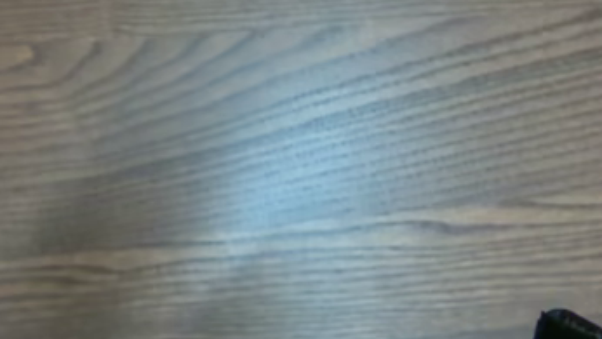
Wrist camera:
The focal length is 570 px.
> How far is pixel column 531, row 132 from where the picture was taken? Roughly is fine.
Its depth is about 36 centimeters.
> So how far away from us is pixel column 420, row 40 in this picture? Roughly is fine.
I'd estimate 36 centimeters.
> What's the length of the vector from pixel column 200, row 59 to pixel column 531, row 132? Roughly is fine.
The distance is about 21 centimeters.
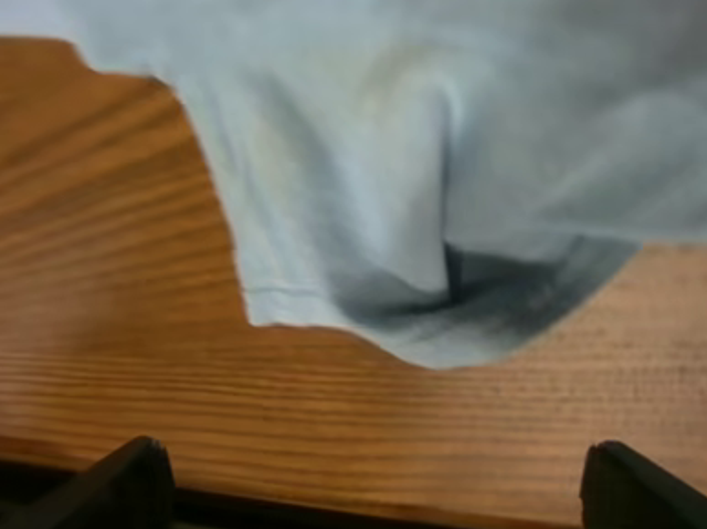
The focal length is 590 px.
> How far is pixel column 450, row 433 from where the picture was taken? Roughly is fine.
Its depth is about 22 centimeters.
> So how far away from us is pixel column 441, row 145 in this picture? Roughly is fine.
I'd estimate 16 centimeters.
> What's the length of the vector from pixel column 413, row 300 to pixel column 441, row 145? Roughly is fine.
The distance is about 5 centimeters.
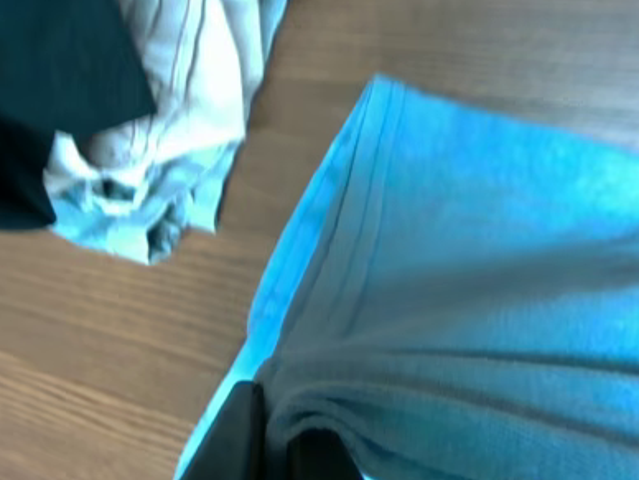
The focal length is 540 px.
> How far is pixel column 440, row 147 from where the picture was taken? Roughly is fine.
Its depth is about 28 centimeters.
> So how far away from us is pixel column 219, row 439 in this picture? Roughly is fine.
I'd estimate 7 centimeters.
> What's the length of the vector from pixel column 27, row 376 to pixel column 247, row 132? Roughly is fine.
The distance is about 23 centimeters.
